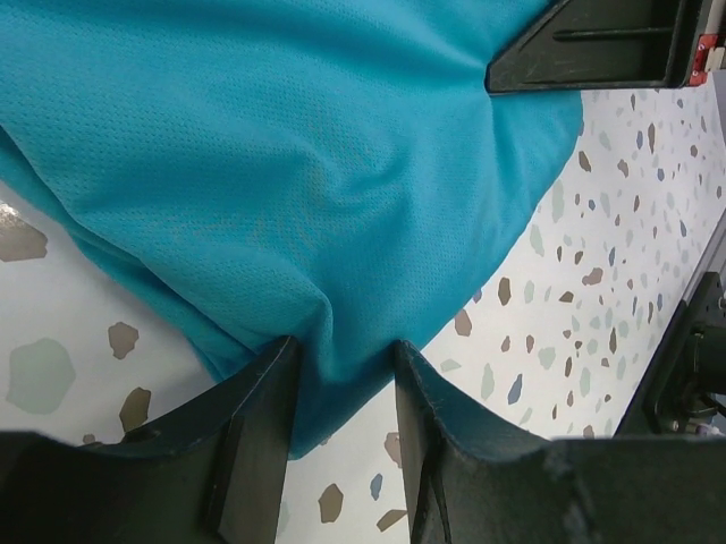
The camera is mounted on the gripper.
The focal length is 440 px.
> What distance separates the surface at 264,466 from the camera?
95 millimetres
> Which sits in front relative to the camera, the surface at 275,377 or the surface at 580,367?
the surface at 275,377
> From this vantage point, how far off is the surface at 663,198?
396 millimetres
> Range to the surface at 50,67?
108 millimetres
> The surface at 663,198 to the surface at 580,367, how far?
199 millimetres
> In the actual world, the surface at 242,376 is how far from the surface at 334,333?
51 millimetres
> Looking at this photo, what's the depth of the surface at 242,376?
105 millimetres
